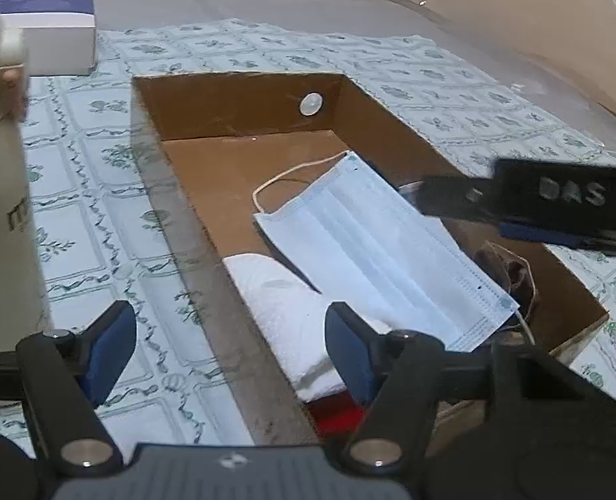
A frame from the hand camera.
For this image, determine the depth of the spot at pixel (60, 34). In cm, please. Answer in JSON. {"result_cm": 44.3}
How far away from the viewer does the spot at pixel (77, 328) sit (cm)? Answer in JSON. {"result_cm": 25.1}
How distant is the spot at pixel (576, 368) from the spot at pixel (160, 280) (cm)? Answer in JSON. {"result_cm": 29.9}
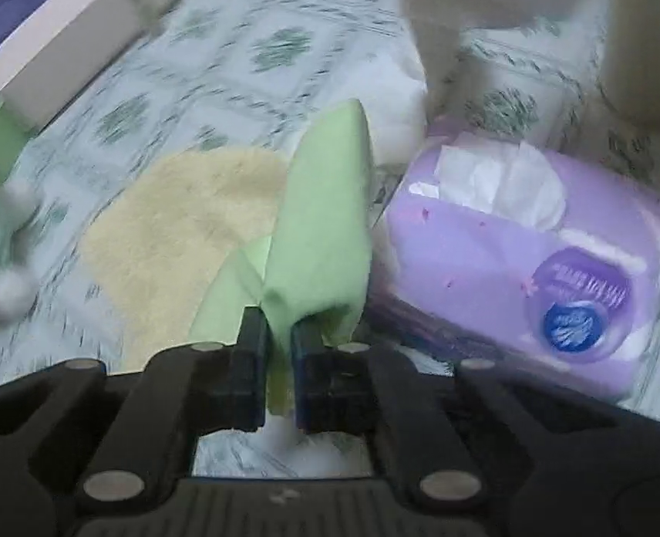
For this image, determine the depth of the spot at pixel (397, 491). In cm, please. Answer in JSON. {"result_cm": 6.5}
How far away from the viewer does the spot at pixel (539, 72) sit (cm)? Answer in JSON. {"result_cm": 34.1}
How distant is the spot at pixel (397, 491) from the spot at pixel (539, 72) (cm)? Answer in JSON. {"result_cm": 33.9}
